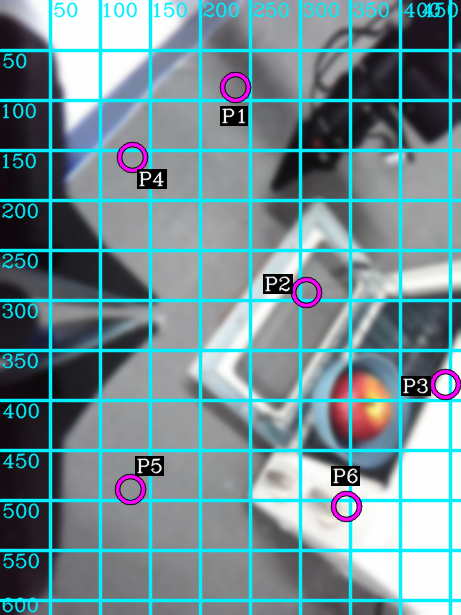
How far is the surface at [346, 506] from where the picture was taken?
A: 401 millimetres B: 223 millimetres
A: 401 millimetres
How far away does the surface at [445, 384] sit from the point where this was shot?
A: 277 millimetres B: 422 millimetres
B: 422 millimetres
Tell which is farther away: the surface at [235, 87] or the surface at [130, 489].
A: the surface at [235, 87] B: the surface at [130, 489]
A: the surface at [235, 87]
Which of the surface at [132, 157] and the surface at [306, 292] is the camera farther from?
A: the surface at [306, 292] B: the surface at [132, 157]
A: the surface at [306, 292]
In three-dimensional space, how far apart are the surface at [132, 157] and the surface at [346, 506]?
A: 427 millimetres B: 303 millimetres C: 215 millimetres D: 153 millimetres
A: 427 millimetres
